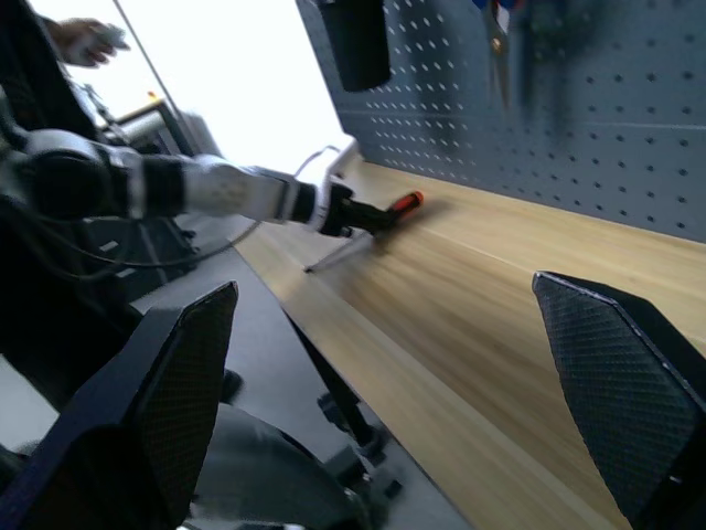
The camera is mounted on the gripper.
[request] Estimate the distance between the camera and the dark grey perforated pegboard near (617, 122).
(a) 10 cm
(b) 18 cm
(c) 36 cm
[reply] (c)
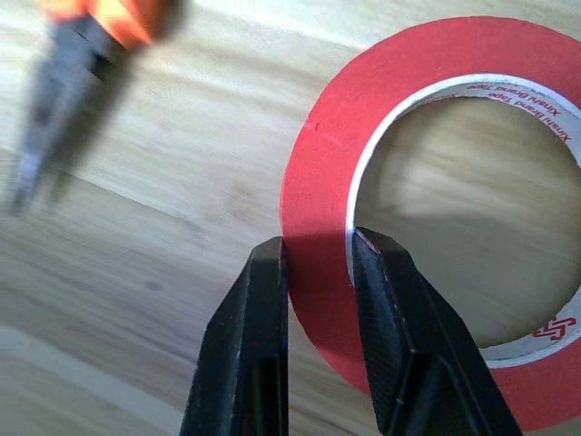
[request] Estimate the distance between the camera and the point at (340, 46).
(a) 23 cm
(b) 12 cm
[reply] (b)
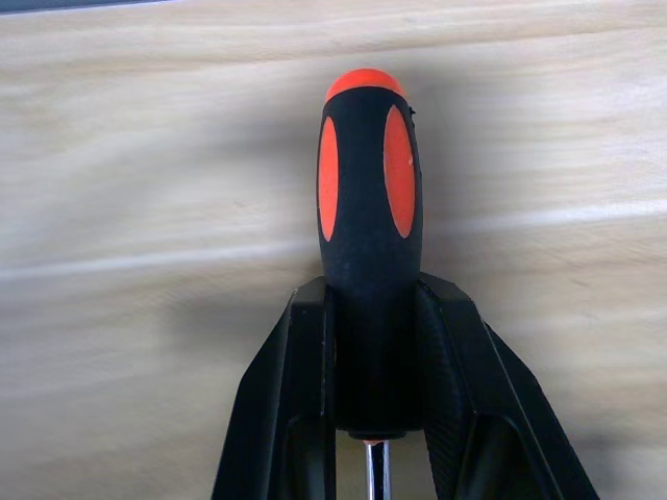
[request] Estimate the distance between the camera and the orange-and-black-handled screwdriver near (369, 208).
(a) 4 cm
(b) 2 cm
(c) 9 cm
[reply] (c)
